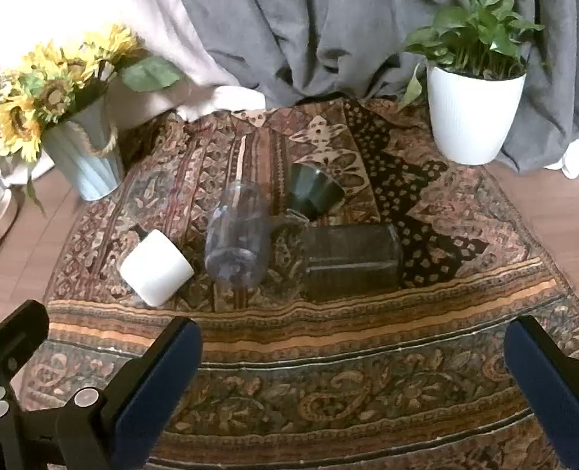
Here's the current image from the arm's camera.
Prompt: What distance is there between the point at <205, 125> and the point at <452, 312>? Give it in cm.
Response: It's about 54.4 cm.

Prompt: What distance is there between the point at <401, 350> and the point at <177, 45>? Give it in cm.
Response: It's about 55.5 cm.

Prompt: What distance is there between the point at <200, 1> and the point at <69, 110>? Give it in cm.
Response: It's about 25.6 cm.

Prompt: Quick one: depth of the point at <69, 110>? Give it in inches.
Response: Roughly 17.9 in.

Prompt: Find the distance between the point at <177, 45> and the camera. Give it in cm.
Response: 53.4 cm, roughly.

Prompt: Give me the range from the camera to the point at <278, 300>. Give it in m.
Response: Around 0.387 m.

